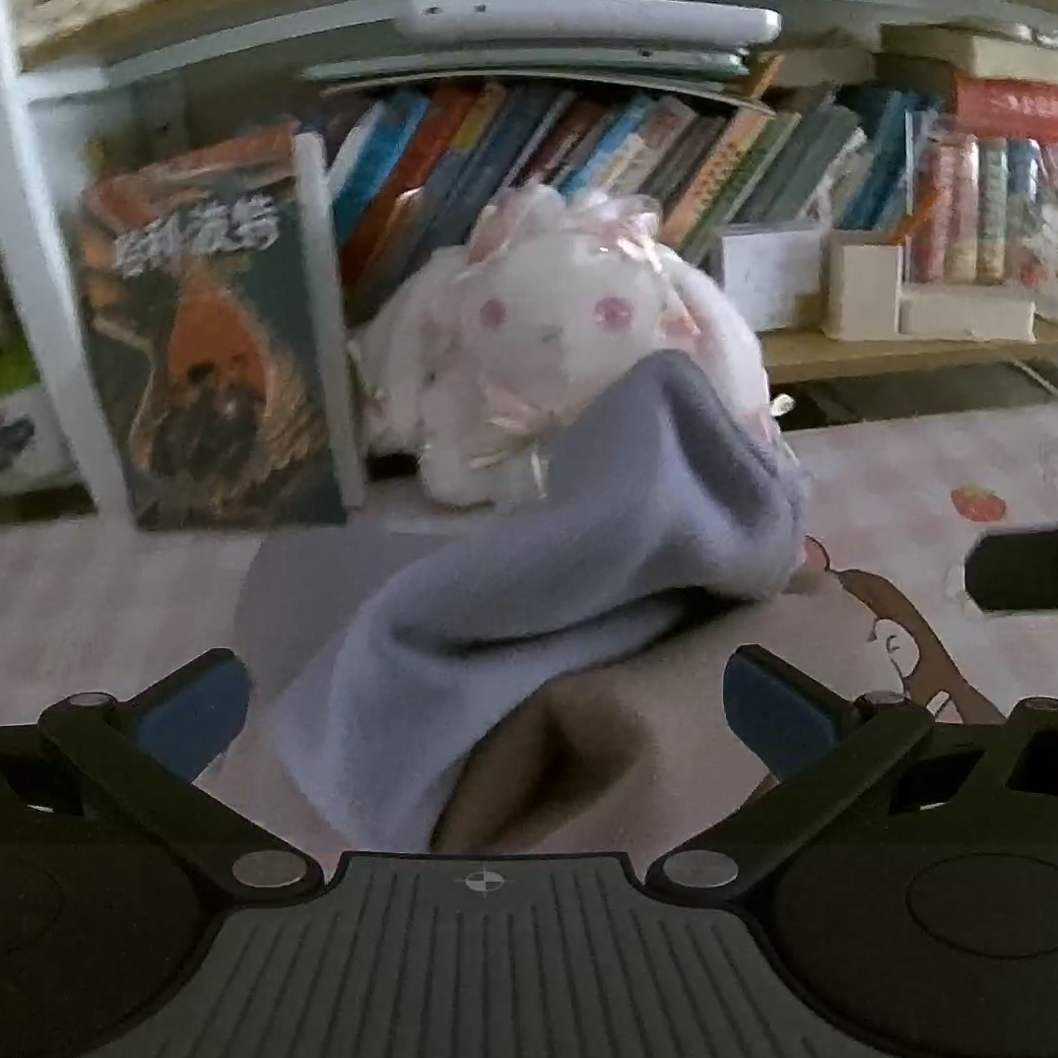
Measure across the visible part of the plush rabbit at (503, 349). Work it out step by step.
Physical size ≈ 21.0 cm
Opposite edges: (364, 382), (724, 297)
Apparent size = √((724 − 364)² + (382 − 297)²) = 370 px
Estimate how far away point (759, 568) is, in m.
0.185
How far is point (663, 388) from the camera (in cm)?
16.5
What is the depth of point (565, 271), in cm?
35.1
